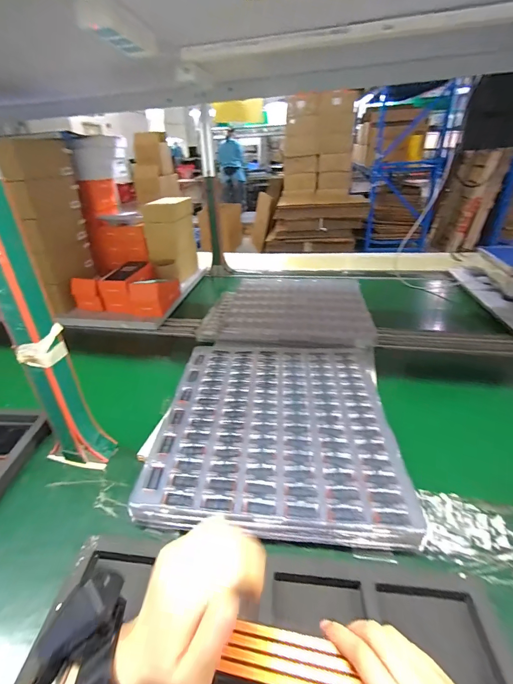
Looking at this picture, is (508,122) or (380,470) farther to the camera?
(508,122)

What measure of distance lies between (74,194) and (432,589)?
1.255 m

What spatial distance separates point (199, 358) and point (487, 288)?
3.475 feet

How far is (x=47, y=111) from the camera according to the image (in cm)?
108.3

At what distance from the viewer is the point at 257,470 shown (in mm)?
503

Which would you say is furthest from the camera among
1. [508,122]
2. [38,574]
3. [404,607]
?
[508,122]

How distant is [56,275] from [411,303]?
142.6 cm

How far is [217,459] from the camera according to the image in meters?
0.518

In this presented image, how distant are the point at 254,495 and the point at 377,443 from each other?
21.5cm

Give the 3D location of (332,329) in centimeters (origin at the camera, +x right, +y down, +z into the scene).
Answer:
(18.9, -3.5, 83.0)

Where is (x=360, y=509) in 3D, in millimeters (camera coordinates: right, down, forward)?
(135, 220, 456)

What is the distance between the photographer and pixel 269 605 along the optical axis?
15.59 inches

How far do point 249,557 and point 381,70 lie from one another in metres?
1.367

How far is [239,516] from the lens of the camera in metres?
0.446

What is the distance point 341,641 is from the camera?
31.4 centimetres

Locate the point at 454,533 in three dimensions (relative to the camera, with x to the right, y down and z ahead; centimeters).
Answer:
(26.7, 25.8, 48.0)

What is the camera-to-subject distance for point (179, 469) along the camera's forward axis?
1.646 ft

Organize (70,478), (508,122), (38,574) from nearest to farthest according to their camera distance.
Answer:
(38,574) < (70,478) < (508,122)

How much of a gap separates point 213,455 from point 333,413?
227 mm

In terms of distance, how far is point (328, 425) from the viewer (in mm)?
574

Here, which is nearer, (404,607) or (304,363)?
(404,607)

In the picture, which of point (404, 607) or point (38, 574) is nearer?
point (404, 607)

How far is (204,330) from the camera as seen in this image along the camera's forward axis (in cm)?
89.4
